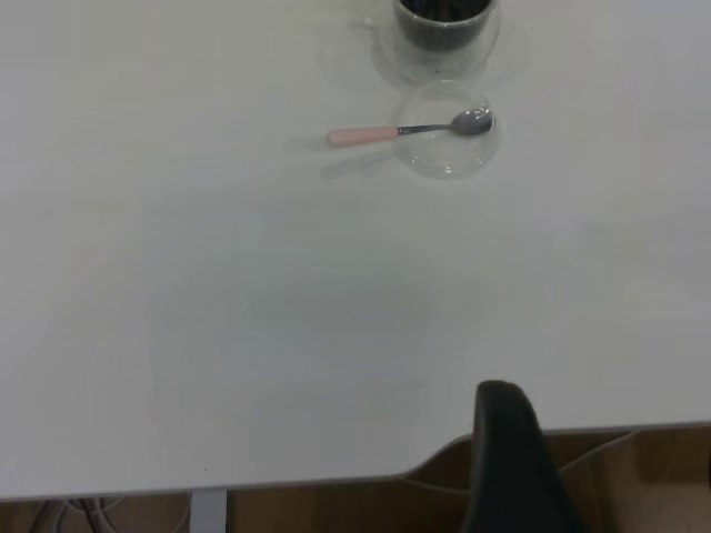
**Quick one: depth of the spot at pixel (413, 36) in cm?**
Roughly 53.9 centimetres

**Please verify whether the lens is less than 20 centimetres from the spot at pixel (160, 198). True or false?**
False

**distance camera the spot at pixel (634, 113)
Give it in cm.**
Roughly 56.8 centimetres

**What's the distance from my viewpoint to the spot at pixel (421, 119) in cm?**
Roughly 56.6 centimetres

